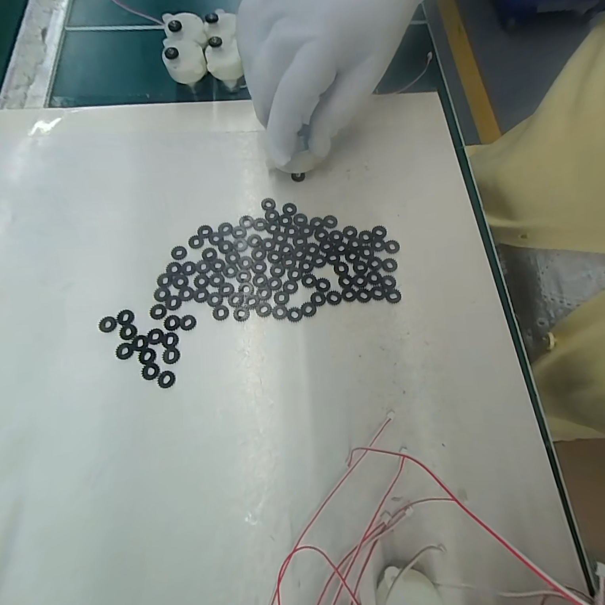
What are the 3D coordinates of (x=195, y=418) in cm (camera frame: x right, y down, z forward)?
(-6.5, 7.1, 18.3)

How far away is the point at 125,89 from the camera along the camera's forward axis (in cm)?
26.1

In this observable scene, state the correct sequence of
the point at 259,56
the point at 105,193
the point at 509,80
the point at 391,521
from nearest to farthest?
1. the point at 391,521
2. the point at 259,56
3. the point at 105,193
4. the point at 509,80

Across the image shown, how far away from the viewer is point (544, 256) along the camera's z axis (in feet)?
0.685

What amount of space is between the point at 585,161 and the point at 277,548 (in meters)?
0.284

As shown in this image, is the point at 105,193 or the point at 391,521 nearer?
the point at 391,521

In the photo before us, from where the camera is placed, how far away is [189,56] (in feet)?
0.779

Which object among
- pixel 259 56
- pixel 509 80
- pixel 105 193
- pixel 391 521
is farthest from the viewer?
pixel 509 80

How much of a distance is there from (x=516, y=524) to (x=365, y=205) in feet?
0.731

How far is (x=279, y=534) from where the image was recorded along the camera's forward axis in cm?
16.5

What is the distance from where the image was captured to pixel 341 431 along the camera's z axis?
0.183 meters

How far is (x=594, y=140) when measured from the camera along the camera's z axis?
0.173m

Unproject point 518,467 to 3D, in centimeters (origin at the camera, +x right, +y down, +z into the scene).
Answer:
(13.0, 9.9, 18.0)

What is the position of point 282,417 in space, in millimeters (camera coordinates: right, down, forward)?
(-12, 71, 184)

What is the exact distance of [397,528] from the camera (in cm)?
16.6

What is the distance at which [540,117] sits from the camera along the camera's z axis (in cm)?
21.2

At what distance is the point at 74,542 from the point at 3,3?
71.19 inches

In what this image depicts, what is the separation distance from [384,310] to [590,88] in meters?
0.176

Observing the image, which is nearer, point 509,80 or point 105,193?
point 105,193

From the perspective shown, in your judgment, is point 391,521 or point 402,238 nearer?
point 391,521

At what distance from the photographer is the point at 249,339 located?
0.199 metres

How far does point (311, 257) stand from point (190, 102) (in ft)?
0.586

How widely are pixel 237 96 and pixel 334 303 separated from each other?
0.205m
